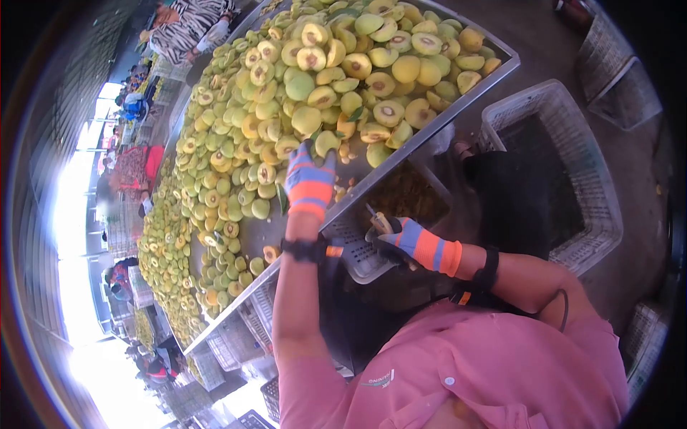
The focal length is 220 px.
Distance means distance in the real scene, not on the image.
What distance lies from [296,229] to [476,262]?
0.280 metres

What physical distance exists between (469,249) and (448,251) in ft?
0.111

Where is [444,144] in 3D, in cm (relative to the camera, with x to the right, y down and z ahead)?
(20.9, -18.1, 42.7)

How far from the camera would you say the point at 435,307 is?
0.386m

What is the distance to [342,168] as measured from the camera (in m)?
0.486

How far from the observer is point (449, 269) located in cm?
30.1

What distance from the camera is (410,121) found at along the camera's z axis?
37.8 cm

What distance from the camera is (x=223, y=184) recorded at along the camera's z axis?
64.2 centimetres

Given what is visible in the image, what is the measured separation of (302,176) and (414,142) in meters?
0.207

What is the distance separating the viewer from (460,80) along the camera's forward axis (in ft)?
0.996

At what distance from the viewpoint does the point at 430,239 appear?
0.313 metres

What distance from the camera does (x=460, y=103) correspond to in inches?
12.54

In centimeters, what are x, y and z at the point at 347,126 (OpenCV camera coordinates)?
(-0.3, -20.8, 42.0)

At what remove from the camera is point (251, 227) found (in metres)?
0.654

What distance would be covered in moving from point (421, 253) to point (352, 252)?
0.422m

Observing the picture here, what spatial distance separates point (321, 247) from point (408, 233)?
14.1cm

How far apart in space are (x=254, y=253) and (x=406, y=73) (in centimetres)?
62.9

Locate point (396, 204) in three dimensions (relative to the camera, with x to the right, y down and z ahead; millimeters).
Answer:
(174, -83, 793)
